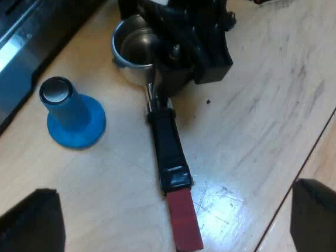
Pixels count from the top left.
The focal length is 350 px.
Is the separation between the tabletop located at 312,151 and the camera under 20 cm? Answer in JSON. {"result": false}
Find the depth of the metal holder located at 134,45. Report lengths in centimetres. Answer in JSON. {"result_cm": 33.0}
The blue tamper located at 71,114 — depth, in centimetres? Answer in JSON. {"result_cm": 27.5}
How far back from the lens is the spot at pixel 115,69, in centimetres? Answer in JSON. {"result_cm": 34.3}
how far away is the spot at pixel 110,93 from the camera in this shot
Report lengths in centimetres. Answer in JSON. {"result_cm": 33.4}
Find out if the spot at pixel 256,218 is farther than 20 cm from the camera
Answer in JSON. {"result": true}
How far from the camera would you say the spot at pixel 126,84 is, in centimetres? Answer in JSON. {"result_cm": 33.8}
